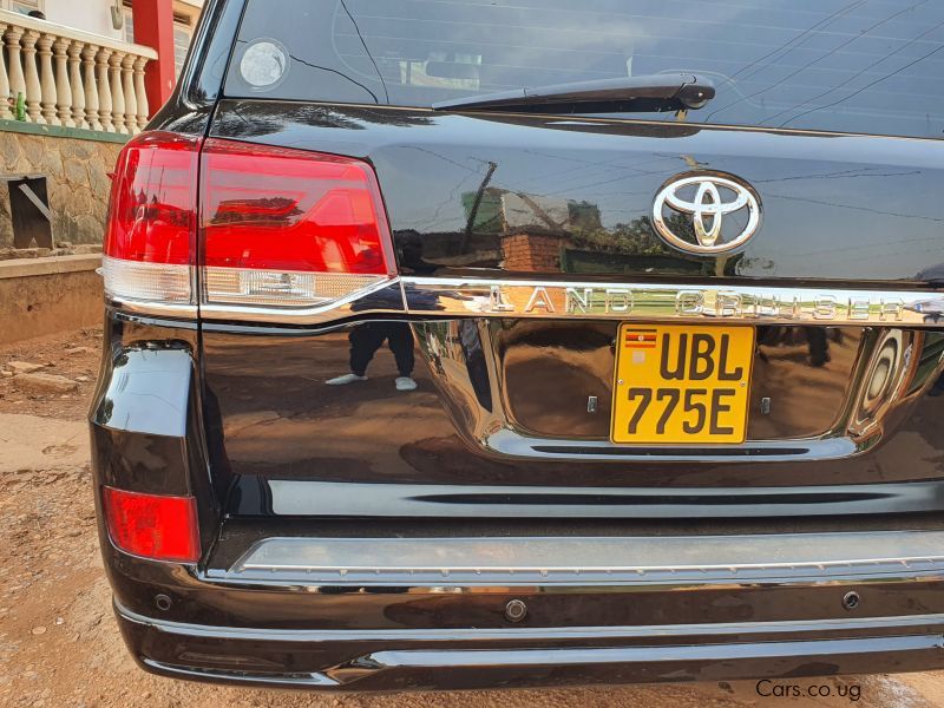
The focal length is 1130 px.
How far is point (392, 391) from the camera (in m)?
1.762
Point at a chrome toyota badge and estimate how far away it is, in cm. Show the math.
Location: (706, 212)
Opposite edges: (653, 212), (759, 212)
Apparent span = 759 - 653 = 106 px
Physical span ≈ 16.3 cm
Distance from the camera = focal length * physical span / apparent span = 1130 * 16.3 / 106 = 173.8 cm
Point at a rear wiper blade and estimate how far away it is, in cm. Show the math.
Location: (597, 94)
Opposite edges: (432, 106), (713, 90)
Apparent span = sqrt((713 - 432)^2 + (106 - 90)^2) = 281 px
Physical span ≈ 46.0 cm
Distance from the camera = focal length * physical span / apparent span = 1130 * 46.0 / 281 = 185.0 cm
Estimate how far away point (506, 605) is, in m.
1.744
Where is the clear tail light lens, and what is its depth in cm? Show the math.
Location: (242, 224)
Opposite edges: (110, 217), (388, 234)
Apparent span = sqrt((388 - 110)^2 + (234 - 217)^2) = 279 px
Physical span ≈ 42.7 cm
Distance from the camera = focal length * physical span / apparent span = 1130 * 42.7 / 279 = 172.9 cm
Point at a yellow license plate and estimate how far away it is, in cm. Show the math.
Location: (681, 384)
Opposite edges: (614, 398), (749, 371)
Apparent span = sqrt((749 - 614)^2 + (398 - 371)^2) = 138 px
Physical span ≈ 21.9 cm
Distance from the camera = focal length * physical span / apparent span = 1130 * 21.9 / 138 = 179.3 cm
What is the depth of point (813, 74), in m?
1.975
